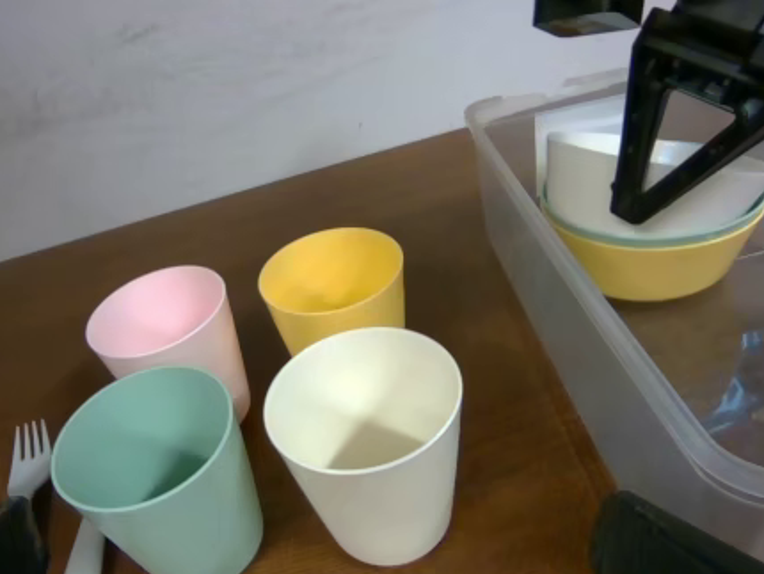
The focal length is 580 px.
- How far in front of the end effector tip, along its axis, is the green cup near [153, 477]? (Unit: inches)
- Approximately 6.1 in
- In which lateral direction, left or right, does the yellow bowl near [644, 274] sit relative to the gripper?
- Right
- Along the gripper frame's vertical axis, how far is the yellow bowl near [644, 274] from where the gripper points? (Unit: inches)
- 1.8 in down
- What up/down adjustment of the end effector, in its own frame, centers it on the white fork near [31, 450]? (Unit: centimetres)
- 16.1 cm down
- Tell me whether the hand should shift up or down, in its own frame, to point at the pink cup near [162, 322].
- Down
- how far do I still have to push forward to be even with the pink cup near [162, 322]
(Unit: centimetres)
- Approximately 23.4 cm
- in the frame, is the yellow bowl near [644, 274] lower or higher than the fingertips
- Higher
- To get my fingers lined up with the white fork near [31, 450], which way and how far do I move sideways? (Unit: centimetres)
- 18.6 cm left
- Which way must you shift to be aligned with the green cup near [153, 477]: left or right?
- Left
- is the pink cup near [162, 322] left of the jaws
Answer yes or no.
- Yes
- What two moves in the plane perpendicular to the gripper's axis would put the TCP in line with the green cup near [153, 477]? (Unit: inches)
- 3.4 in left, 4.9 in down
